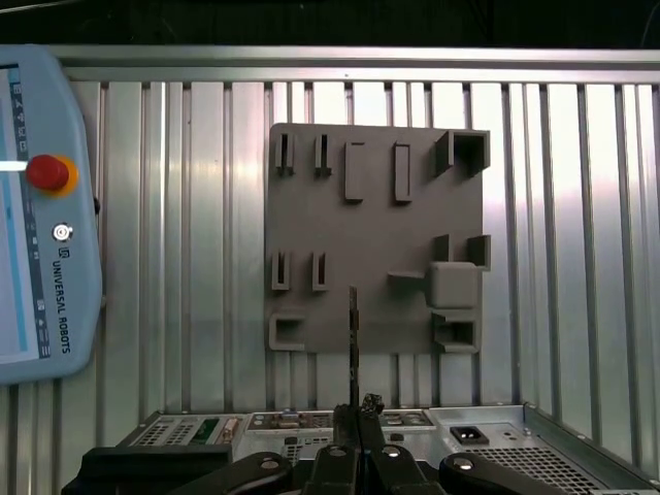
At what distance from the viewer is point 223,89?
395mm

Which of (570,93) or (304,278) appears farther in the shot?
(570,93)

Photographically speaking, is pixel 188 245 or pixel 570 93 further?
pixel 570 93

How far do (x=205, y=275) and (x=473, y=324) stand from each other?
0.810 ft

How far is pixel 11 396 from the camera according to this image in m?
0.371

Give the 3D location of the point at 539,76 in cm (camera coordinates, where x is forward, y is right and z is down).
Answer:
(40.9, 21.3, -17.8)

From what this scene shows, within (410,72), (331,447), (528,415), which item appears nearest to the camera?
(331,447)

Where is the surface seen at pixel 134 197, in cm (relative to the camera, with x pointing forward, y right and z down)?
(38.6, -18.6, -5.2)

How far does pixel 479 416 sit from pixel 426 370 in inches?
2.45

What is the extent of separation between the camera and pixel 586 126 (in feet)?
1.343

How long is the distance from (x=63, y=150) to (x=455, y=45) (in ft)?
3.868

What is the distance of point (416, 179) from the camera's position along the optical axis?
39.2 cm

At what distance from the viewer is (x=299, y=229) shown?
386 mm

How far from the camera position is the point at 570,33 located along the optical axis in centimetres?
125.2

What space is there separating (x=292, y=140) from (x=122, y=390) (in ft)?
0.921

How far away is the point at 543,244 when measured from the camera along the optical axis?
0.400 meters

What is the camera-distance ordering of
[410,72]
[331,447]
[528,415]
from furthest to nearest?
[410,72] > [528,415] > [331,447]

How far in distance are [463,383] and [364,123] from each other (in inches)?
10.62

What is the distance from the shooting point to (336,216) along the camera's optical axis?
388mm

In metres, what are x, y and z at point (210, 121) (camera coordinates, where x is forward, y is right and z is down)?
(0.393, -0.115, -0.126)

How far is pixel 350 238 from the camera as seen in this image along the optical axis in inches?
15.27

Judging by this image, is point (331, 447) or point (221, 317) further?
point (221, 317)

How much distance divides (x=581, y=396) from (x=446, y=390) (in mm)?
134
